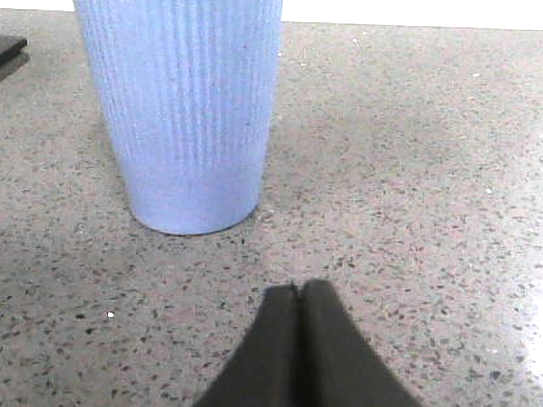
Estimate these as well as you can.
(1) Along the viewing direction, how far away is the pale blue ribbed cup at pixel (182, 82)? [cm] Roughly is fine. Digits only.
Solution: 22
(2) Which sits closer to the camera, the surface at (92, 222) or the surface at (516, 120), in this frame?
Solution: surface at (92, 222)
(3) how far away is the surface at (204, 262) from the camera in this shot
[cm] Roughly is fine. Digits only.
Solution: 25
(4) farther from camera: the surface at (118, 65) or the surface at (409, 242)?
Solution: surface at (409, 242)
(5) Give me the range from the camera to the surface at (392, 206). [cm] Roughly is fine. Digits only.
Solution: 28
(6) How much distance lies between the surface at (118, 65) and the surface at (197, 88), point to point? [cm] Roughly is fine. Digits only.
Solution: 3
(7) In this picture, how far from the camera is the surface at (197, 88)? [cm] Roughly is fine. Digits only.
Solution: 22
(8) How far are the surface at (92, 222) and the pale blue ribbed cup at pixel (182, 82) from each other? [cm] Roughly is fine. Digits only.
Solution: 9
